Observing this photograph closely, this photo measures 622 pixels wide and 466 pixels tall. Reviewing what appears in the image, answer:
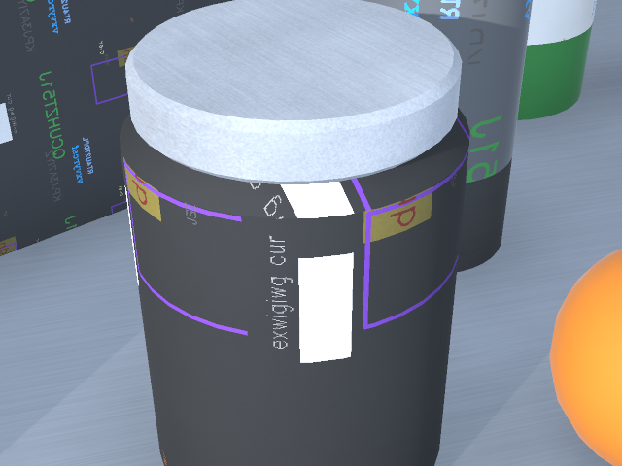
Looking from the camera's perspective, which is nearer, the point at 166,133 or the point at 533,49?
the point at 166,133

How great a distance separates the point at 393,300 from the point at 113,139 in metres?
0.202

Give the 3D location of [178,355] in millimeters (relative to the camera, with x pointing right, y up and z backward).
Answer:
(-33, -30, -232)

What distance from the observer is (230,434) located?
0.774ft

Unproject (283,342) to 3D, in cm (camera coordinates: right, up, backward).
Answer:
(-0.6, -2.5, -21.5)

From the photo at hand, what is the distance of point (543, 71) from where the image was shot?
0.461 metres

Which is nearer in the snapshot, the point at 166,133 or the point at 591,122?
the point at 166,133

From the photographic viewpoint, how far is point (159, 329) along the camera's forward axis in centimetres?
23.5

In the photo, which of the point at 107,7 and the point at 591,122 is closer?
the point at 107,7

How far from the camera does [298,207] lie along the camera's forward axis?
0.648 ft

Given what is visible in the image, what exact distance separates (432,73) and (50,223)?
221 mm

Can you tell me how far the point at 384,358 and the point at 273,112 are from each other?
0.224 ft

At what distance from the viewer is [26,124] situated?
357 mm

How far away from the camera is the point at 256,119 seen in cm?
19.1

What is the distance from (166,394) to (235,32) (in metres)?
0.095

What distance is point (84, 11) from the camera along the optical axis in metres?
0.352

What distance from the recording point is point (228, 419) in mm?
233
